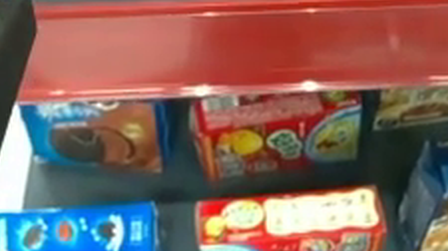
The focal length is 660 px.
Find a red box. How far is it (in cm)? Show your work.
Pixel: (311, 232)
Edges: (199, 244), (385, 227)
Span in the image = √((385 - 199)² + (244 - 227)²) = 187 px
Actual span ≈ 14.7 cm
Distance from the camera = focal length · actual span / span in the image = 660 · 14.7 / 187 = 51.9 cm
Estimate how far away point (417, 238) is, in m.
0.522
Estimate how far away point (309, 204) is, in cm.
52.3
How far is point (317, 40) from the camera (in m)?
0.249
